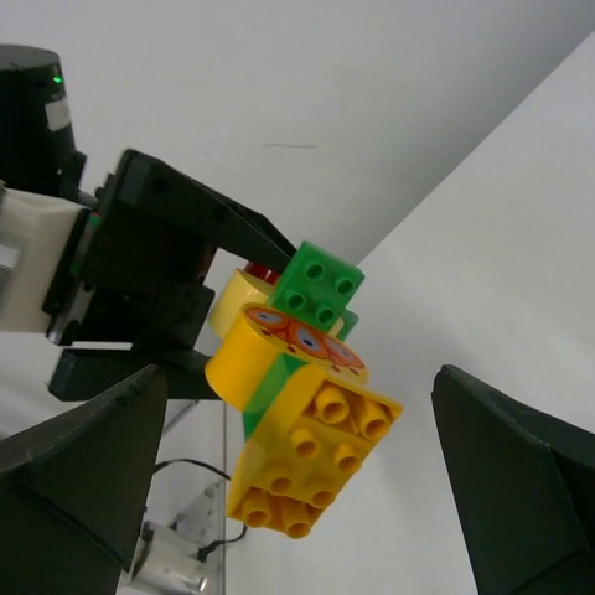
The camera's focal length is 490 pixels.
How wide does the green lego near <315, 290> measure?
Close to 3.2 centimeters.
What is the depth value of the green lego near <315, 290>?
The camera is 22.1 centimeters from the green lego near <315, 290>.
